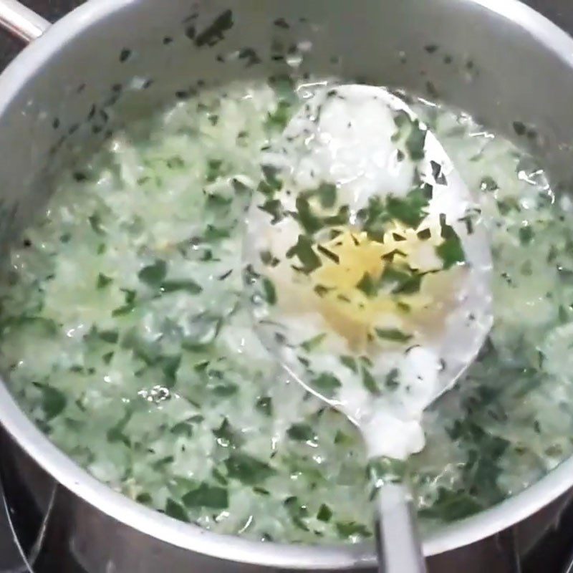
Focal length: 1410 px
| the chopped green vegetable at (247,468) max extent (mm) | 13 |
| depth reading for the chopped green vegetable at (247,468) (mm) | 379 |
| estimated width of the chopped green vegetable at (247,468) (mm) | 7 |
